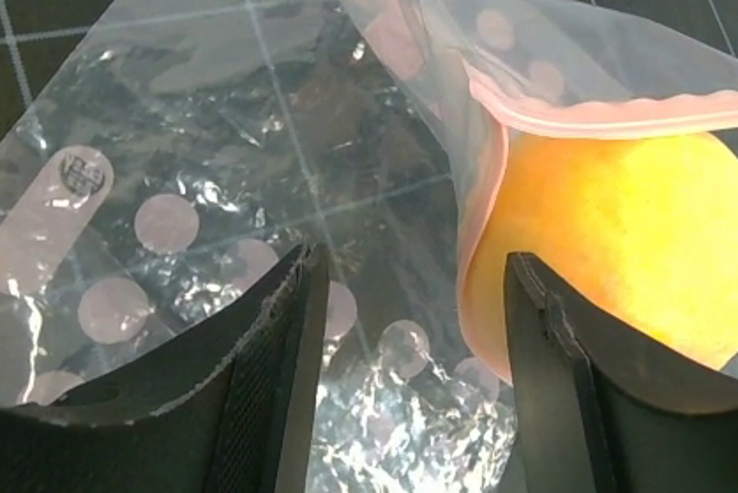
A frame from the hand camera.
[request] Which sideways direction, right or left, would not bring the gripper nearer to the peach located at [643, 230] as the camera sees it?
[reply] Left.
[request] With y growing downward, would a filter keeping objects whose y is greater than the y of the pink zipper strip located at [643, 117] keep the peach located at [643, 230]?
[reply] Yes.
